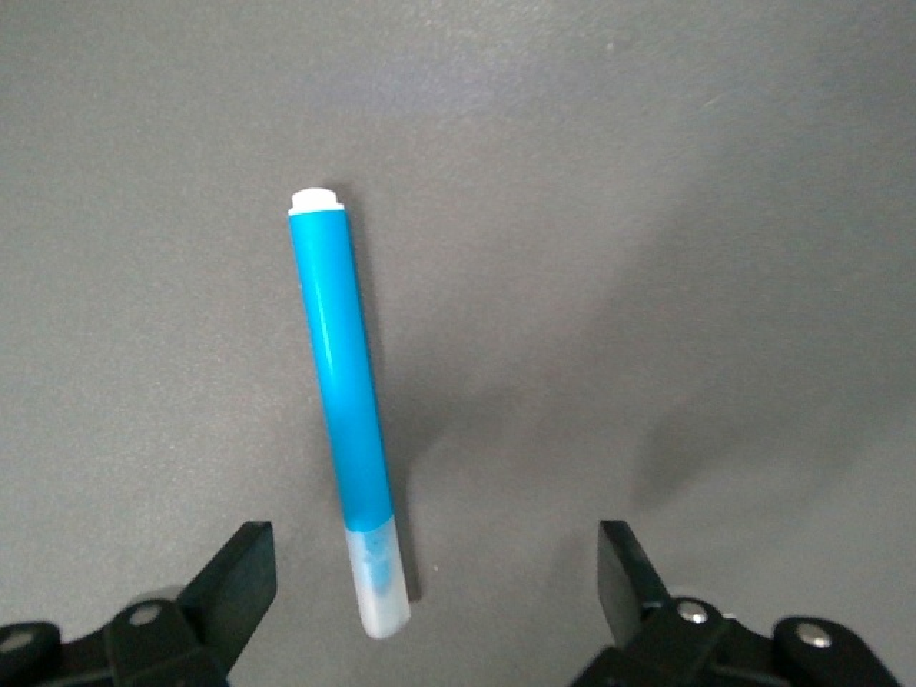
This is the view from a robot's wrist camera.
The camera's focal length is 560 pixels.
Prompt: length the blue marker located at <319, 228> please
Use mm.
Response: 134 mm

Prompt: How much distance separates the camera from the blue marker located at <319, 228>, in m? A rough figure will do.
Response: 0.15 m

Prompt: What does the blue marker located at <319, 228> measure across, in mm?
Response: 14 mm

